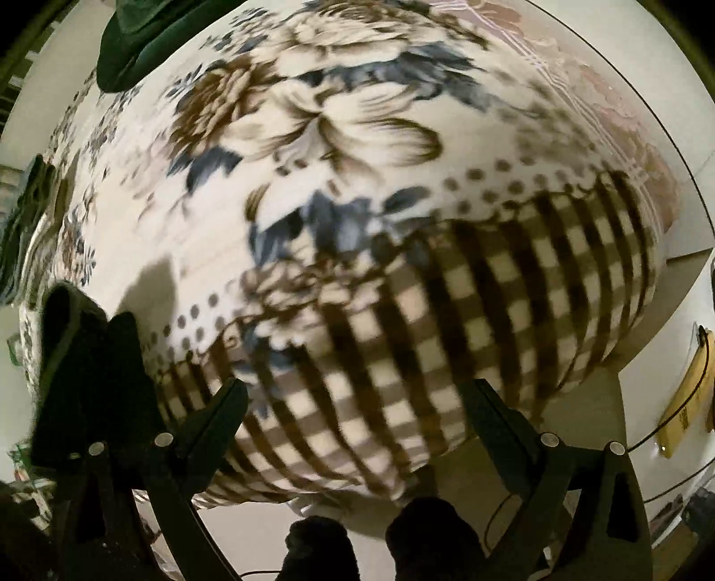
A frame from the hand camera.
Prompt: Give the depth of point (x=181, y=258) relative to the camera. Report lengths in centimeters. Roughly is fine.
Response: 18 cm

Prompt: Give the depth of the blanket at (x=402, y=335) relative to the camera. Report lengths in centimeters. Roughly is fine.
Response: 15 cm

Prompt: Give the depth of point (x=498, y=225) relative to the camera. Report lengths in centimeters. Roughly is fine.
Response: 15 cm

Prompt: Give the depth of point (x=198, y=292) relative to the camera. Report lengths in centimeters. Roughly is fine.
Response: 18 cm

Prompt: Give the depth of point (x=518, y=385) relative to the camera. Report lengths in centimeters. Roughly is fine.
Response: 14 cm

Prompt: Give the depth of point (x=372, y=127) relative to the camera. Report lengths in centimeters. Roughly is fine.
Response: 16 cm

